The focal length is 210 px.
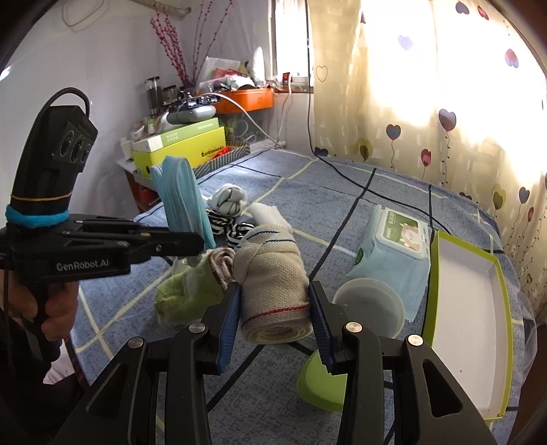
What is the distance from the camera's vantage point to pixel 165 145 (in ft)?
1.53

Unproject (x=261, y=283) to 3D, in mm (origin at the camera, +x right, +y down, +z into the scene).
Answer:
(-6, 27, 113)

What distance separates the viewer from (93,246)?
0.08 m

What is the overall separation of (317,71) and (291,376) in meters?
0.66

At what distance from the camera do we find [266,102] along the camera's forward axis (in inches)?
26.35

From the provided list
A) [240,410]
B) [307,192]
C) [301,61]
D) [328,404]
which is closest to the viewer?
[328,404]

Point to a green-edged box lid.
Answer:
[468,308]

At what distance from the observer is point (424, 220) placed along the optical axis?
0.35 m

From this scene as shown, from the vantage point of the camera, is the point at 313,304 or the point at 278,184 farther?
the point at 278,184

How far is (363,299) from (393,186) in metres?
0.40

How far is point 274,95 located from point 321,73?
0.920 ft

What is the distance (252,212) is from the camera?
0.34 meters

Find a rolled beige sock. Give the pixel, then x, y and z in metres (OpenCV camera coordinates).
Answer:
(274, 284), at (0.001, 0.027, 0.110)

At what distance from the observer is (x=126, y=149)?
30.86 inches

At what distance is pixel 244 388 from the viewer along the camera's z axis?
0.16 m

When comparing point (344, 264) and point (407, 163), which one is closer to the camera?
point (344, 264)

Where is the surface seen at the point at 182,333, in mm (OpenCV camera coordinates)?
(-36, 40, 72)

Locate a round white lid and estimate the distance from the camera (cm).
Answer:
[369,308], 16.3 cm

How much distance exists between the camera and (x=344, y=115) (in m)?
0.50

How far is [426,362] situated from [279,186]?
0.42 meters
